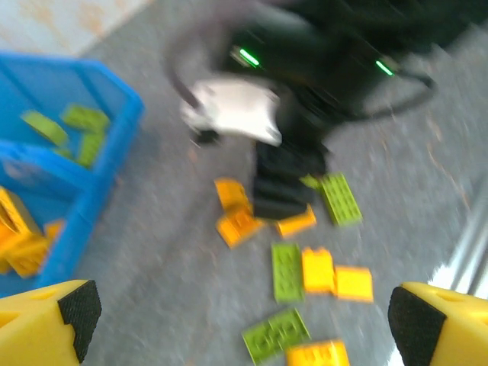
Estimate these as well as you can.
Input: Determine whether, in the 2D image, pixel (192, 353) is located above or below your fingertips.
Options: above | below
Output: below
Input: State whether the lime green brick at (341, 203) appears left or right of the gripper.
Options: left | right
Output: right
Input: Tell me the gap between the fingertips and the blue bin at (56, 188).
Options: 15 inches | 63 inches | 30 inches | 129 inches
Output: 15 inches
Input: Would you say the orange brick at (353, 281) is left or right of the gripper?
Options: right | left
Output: right
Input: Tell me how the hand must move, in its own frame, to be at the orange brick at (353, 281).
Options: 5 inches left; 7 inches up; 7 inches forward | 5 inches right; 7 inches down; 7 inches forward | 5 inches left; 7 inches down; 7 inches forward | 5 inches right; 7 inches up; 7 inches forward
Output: 5 inches right; 7 inches down; 7 inches forward
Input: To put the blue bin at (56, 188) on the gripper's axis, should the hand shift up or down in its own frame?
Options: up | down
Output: down
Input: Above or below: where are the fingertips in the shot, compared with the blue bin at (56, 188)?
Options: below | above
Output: below
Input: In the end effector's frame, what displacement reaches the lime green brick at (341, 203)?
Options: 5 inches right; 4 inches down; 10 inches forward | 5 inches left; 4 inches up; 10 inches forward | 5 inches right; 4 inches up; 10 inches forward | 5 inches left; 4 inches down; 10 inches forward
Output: 5 inches right; 4 inches down; 10 inches forward
